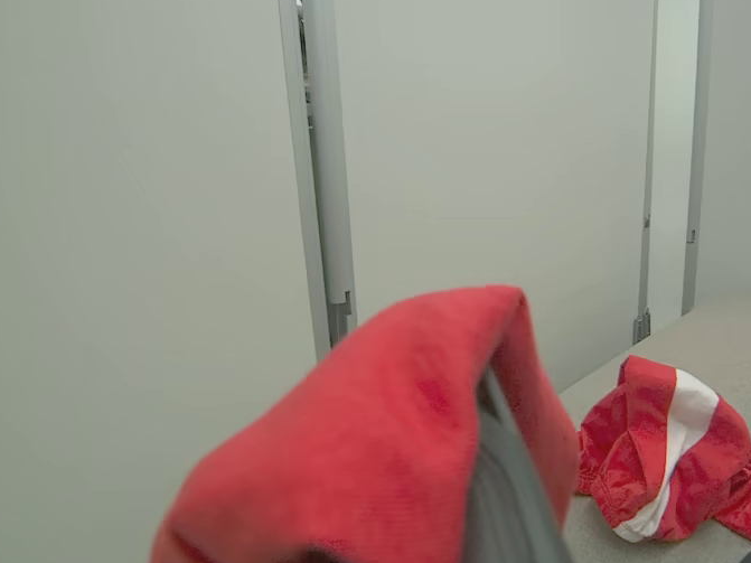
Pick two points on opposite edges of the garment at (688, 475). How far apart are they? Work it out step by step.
True size ~ 13.5 cm
Opposite edges: (631, 539), (741, 418)
Size in the image = sqrt((741 - 631)**2 + (539 - 418)**2) = 164 px
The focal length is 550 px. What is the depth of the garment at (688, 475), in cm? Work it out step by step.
Distance = focal length * true size / size in the image = 550 * 13.5 / 164 = 45.3 cm
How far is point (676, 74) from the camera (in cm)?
127.9
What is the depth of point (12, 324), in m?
0.474
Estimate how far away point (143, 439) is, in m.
0.577
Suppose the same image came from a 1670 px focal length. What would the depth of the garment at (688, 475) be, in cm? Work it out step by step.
Distance = focal length * true size / size in the image = 1670 * 13.5 / 164 = 137.5 cm
